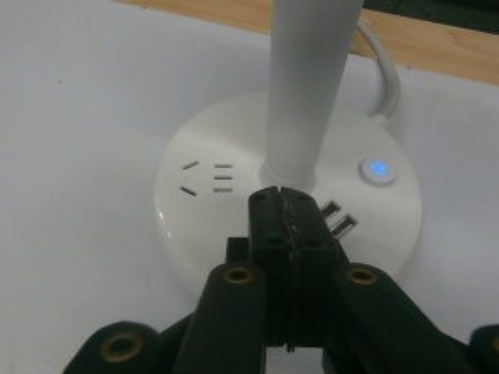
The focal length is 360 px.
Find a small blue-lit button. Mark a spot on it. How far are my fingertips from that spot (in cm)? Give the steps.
Where the fingertips would meet: at (270, 220), depth ≈ 11.2 cm
Small blue-lit button: at (378, 172), depth ≈ 15.6 cm
Ahead = object depth - fingertip depth = 15.6 - 11.2 = 4.4 cm
Right of the fingertips ≈ 5.0 cm
Down from the fingertips ≈ -1.8 cm
Total distance = sqrt(ahead^2 + right^2 + down^2) = sqrt(4.4^2 + 5.0^2 + (-1.8)^2) = 6.9 cm
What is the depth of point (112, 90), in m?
0.229
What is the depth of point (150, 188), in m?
0.188
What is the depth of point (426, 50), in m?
0.293
